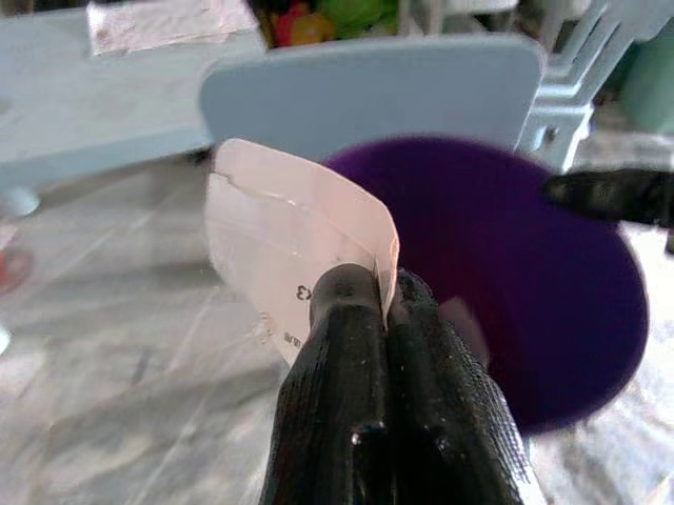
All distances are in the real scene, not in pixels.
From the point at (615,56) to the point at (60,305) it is 1385 millimetres.
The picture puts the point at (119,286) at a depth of 1040 millimetres.
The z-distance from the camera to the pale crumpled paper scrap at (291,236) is 124 millimetres.
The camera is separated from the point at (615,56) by 947 millimetres.
